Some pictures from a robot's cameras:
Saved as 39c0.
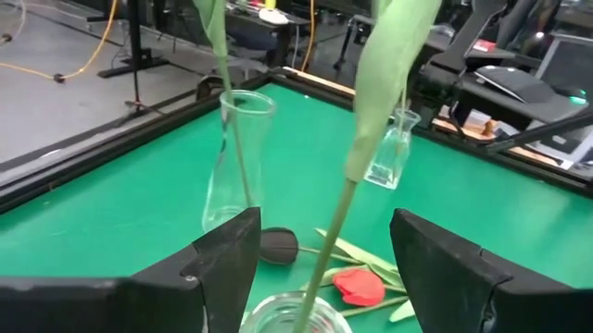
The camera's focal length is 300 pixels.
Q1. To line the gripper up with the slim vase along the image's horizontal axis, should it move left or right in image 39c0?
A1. right

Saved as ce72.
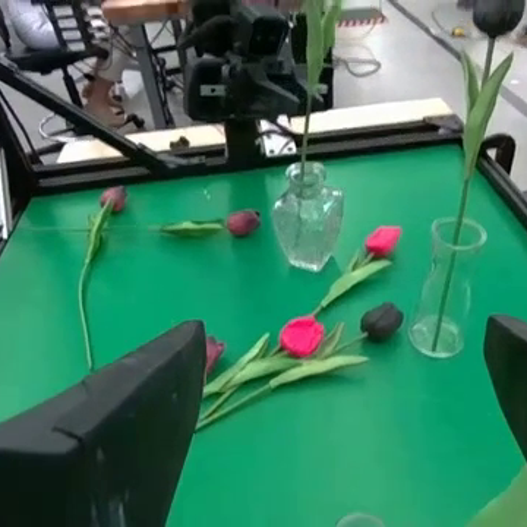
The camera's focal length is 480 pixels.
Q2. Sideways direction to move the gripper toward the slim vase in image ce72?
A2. right

